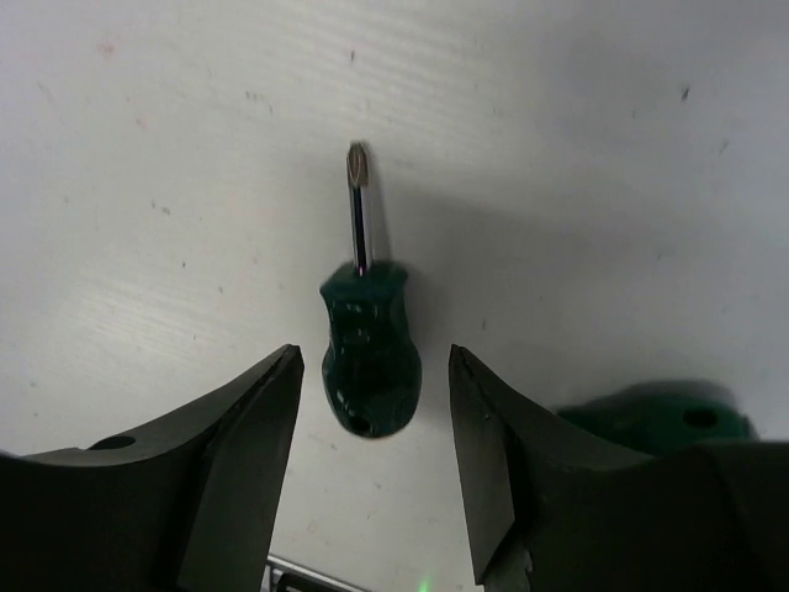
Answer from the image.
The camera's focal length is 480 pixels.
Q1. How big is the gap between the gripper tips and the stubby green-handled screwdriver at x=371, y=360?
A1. 0.3 cm

